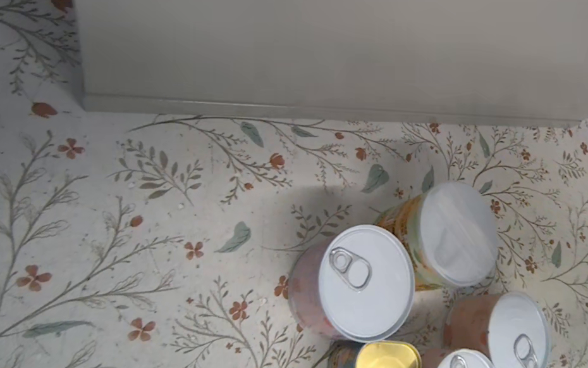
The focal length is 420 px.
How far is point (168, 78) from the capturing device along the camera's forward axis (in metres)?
0.297

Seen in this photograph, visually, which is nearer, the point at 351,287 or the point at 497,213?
the point at 351,287

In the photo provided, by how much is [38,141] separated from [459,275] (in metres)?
0.280

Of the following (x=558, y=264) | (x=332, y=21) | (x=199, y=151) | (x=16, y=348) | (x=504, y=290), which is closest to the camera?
(x=332, y=21)

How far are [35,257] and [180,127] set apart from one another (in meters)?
0.112

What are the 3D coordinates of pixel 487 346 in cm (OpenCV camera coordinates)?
(15.3, 12.2, 30.8)

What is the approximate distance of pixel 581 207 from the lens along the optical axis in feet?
1.565

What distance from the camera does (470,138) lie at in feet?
1.445

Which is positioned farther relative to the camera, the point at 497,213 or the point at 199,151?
the point at 497,213

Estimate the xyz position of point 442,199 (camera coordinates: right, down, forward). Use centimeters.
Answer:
(10.9, 1.0, 29.7)

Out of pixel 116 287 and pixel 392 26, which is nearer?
pixel 392 26

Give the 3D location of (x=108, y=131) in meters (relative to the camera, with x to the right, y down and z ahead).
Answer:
(-0.114, -0.031, 0.328)

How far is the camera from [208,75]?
0.970 ft

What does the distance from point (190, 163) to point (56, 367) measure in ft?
0.447

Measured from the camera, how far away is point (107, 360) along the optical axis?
29.2 cm

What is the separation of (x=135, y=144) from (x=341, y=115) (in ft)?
0.507

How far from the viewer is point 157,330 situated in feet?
0.997

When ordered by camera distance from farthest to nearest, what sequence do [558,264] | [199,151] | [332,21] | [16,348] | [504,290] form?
[558,264] → [504,290] → [199,151] → [16,348] → [332,21]

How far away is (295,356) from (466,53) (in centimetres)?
24.4

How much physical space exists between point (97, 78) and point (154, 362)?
0.163 meters

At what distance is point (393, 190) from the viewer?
38.9 cm

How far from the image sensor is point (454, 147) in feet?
1.407

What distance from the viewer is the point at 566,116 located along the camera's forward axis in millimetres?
462
